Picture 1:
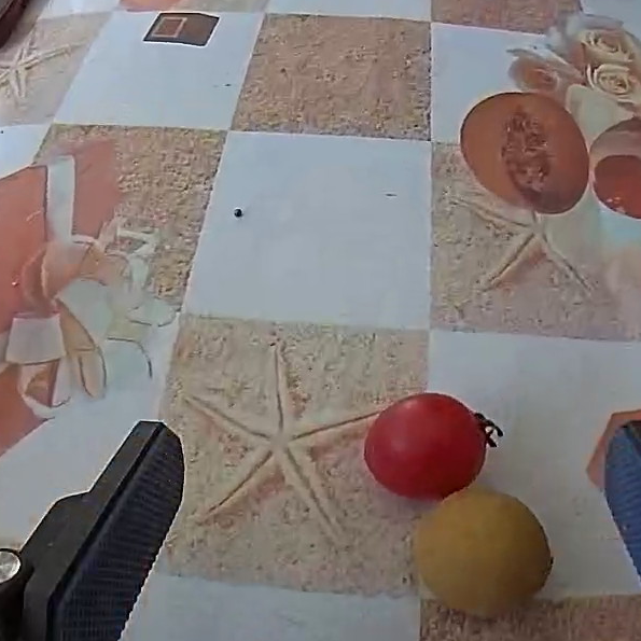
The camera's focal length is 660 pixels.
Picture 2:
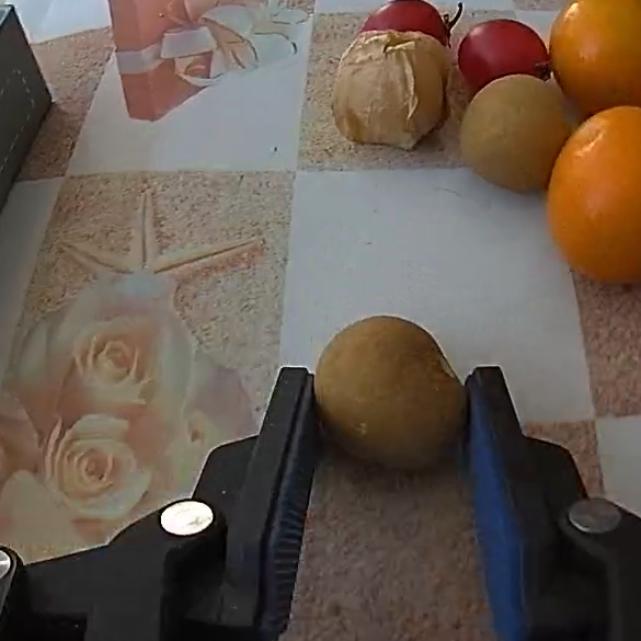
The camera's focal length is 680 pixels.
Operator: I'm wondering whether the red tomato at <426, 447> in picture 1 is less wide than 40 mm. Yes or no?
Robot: Yes.
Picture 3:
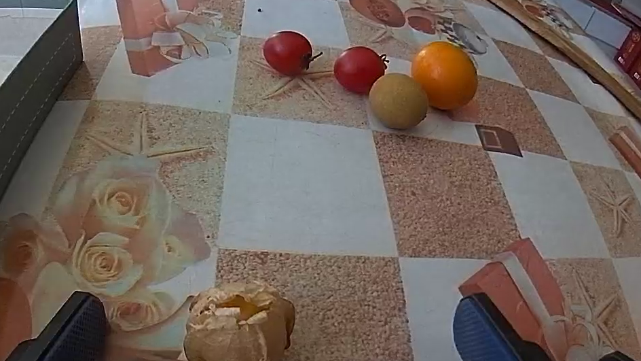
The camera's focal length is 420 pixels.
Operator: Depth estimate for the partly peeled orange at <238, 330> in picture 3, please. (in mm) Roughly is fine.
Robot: 92 mm.
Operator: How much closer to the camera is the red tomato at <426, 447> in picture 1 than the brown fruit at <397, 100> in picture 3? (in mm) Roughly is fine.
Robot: 46 mm.
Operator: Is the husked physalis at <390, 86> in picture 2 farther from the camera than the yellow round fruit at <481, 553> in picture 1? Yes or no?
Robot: Yes.
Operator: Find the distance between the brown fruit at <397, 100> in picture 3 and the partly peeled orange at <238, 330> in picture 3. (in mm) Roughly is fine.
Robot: 123 mm.
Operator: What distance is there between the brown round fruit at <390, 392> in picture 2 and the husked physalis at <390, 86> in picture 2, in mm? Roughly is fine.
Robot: 72 mm.
